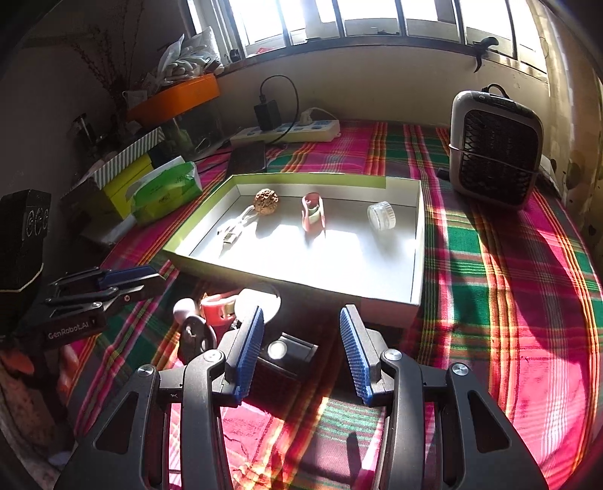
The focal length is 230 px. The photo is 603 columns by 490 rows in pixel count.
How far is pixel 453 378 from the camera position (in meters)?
0.060

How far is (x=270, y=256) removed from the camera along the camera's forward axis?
0.227 meters

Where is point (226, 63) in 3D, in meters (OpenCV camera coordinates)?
(-0.213, -0.547, 0.476)

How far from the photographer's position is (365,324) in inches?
6.25

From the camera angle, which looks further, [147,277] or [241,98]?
[241,98]

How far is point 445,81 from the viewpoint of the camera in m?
0.322

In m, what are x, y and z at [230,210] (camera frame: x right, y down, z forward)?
(-0.095, -0.058, 0.302)

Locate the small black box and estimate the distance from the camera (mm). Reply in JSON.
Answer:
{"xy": [286, 354], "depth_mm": 136}

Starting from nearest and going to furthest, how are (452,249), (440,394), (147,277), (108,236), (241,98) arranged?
(440,394)
(147,277)
(452,249)
(108,236)
(241,98)

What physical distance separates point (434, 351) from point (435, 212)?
0.156m

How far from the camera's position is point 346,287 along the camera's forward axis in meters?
0.185

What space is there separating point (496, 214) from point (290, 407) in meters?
0.290

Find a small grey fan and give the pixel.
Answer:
(494, 151)

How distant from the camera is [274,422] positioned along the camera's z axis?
0.404 ft

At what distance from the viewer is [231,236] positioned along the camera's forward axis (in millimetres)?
257

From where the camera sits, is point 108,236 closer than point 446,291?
No

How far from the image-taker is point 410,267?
0.596 feet

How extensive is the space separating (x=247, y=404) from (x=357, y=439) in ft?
0.256

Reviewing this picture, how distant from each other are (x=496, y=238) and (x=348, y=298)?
18.6 centimetres
